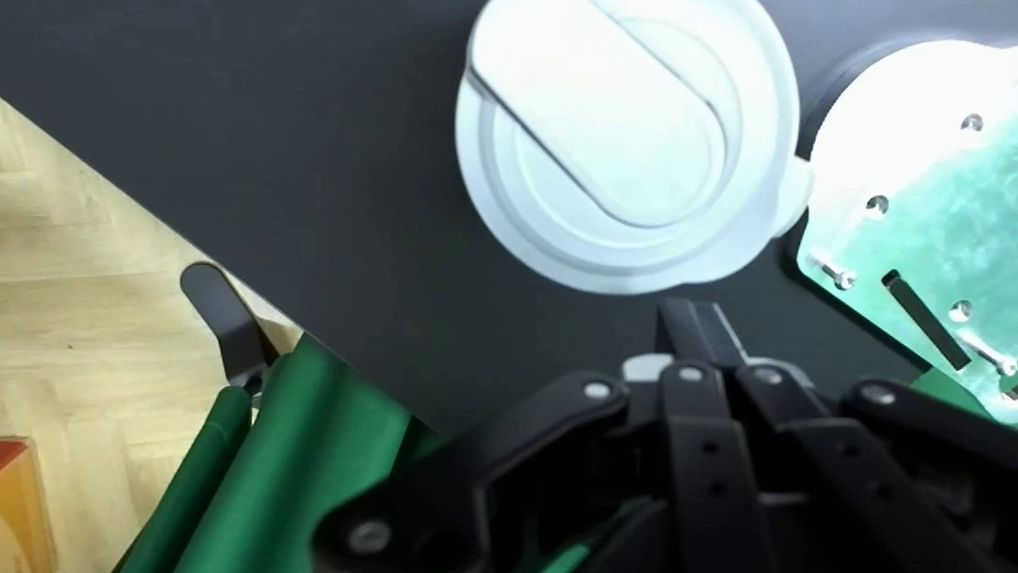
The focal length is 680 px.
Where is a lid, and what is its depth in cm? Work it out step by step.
Pixel: (637, 178)
Edge pixels: (458, 145), (796, 94)
Size in pixels = √((796 − 458)² + (145 − 94)²) = 342 px
Real size ≈ 8.6 cm
Distance from the camera = focal length × real size ÷ size in pixels = 680 × 8.6 ÷ 342 = 17.1 cm
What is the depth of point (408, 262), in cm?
41.9
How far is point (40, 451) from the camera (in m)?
1.241
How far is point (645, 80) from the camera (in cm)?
16.0
